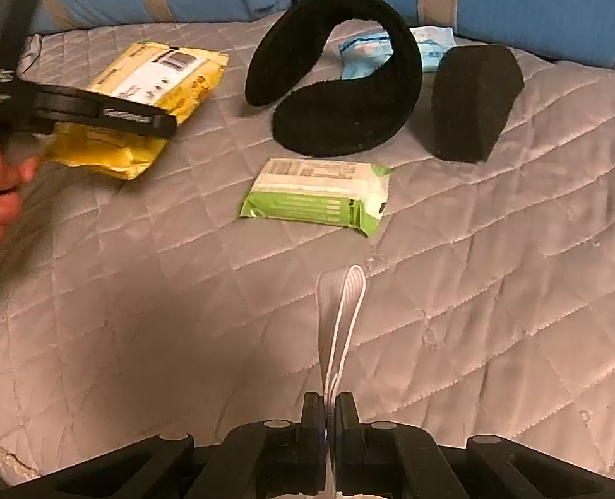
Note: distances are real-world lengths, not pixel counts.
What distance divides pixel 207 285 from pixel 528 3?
412 millimetres

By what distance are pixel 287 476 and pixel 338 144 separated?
1.045 feet

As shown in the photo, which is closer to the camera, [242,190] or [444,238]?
[444,238]

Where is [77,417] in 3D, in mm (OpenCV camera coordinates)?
(-150, 105, 266)

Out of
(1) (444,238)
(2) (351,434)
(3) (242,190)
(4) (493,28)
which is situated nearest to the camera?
(2) (351,434)

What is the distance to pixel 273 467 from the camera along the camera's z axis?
0.295 ft

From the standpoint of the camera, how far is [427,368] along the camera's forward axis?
0.824 ft

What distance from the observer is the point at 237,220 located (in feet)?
1.14

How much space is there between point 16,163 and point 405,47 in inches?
12.14

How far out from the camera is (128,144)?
0.30 m

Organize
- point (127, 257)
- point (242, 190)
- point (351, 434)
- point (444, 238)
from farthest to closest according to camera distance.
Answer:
1. point (242, 190)
2. point (127, 257)
3. point (444, 238)
4. point (351, 434)

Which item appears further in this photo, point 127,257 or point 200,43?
point 200,43

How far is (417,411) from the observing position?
0.24m

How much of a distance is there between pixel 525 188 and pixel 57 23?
0.75 meters

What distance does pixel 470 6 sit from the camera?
1.424 ft

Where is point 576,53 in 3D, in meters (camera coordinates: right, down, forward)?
(0.277, -0.213, 0.409)

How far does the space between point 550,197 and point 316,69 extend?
274mm

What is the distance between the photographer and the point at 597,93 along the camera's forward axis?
0.36 metres

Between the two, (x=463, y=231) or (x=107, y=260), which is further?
(x=107, y=260)

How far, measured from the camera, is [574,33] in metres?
0.40

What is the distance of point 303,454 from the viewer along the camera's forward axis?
94mm

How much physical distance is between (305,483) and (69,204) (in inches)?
15.03

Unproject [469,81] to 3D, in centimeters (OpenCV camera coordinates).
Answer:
(12.0, -12.9, 32.7)
